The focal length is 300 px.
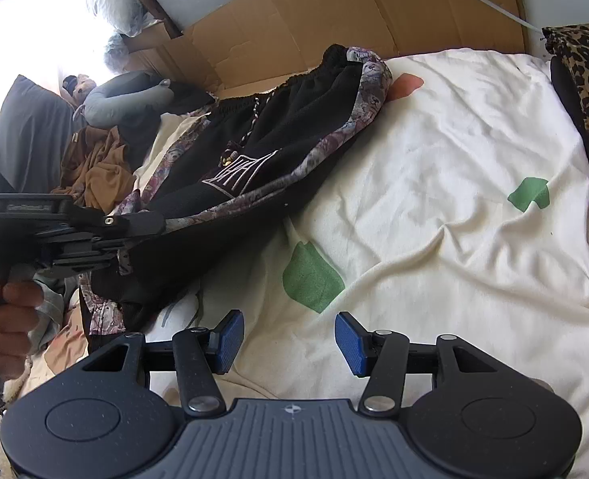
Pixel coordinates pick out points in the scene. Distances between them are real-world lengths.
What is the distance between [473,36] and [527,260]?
0.366 metres

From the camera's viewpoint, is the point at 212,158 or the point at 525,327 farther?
the point at 212,158

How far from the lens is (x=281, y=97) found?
0.413 m

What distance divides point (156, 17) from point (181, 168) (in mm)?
527

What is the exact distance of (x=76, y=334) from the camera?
365mm

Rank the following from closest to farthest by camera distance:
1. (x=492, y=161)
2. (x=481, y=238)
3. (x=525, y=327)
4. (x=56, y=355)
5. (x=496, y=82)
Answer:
(x=525, y=327), (x=481, y=238), (x=492, y=161), (x=496, y=82), (x=56, y=355)

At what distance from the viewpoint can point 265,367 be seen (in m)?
0.205

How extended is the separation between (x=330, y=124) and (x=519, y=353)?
12.09 inches

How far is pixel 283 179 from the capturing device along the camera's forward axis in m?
0.280

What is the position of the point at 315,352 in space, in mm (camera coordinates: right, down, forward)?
(14, 78, 196)

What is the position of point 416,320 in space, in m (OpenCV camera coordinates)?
(0.079, 0.052, 0.178)

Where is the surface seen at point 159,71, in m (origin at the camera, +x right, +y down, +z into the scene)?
(-0.394, -0.496, 0.717)

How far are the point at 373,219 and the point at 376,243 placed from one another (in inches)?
1.01

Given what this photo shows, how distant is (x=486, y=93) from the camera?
25.9 cm

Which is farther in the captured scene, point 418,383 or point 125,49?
point 125,49

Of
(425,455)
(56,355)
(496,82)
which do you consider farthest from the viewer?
(56,355)

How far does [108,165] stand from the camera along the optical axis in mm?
562

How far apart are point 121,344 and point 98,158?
0.699 meters

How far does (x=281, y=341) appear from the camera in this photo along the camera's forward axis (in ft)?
0.699

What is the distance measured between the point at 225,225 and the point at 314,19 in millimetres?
440

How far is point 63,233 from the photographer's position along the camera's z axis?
0.144 m

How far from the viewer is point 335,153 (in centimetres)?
30.7

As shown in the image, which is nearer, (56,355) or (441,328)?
(441,328)
